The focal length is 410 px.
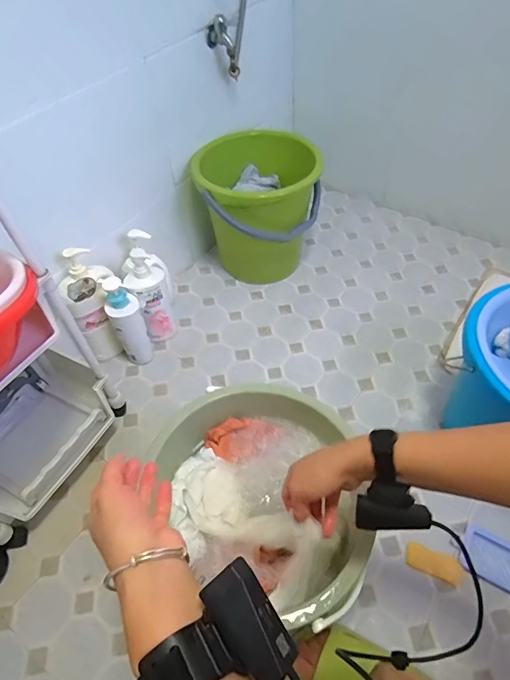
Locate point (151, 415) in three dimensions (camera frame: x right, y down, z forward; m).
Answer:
(-0.238, 0.175, 0.954)

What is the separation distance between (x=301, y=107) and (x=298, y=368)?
1197 mm

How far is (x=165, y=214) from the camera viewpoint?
129.1 centimetres

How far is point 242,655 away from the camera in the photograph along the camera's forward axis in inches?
10.13

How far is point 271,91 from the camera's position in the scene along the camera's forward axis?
1.56m

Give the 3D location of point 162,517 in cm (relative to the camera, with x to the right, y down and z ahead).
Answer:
(-8.9, 17.1, 39.8)

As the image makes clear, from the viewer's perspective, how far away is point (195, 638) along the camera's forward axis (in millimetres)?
265

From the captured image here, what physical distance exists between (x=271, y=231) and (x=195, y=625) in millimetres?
888

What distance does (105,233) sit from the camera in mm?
1230

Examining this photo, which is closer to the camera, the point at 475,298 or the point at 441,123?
the point at 475,298

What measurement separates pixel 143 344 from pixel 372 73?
1.16m

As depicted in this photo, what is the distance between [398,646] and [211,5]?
4.276 feet

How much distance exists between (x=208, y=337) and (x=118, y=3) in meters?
0.75

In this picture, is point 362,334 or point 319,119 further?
point 319,119

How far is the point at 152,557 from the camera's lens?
0.29 m

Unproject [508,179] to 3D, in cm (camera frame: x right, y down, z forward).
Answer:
(93.5, -59.3, 152.7)

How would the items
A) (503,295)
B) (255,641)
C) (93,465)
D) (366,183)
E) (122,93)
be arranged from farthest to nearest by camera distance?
(366,183) > (122,93) > (93,465) > (503,295) > (255,641)

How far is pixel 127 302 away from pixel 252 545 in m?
0.57

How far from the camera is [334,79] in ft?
4.76

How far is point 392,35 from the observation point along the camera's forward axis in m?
1.15

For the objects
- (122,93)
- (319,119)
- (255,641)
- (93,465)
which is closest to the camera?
(255,641)

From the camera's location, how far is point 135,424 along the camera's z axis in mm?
936
